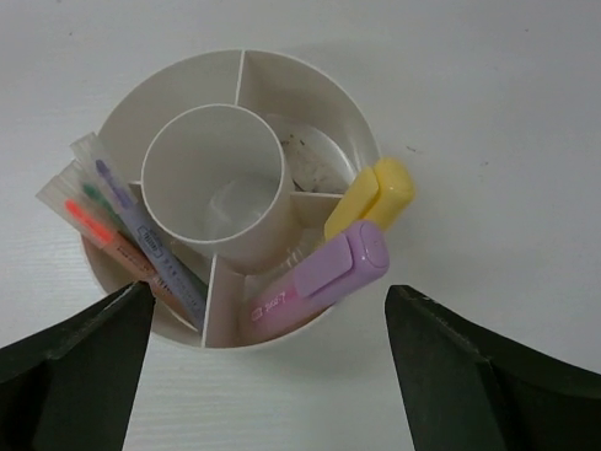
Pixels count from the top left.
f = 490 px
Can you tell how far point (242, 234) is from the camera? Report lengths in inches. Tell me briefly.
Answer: Point (242, 234) sits 7.7 inches from the camera.
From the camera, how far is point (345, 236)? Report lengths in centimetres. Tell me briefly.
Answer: Point (345, 236) sits 19.4 centimetres from the camera.
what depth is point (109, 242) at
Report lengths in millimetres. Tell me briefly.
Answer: From where the picture was taken, point (109, 242) is about 224 millimetres away.
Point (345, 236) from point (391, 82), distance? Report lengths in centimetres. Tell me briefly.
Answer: Point (345, 236) and point (391, 82) sit about 17.9 centimetres from each other.
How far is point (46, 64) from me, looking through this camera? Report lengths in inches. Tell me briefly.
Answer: Measured from the camera, point (46, 64) is 14.1 inches away.
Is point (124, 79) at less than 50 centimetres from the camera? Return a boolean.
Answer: True
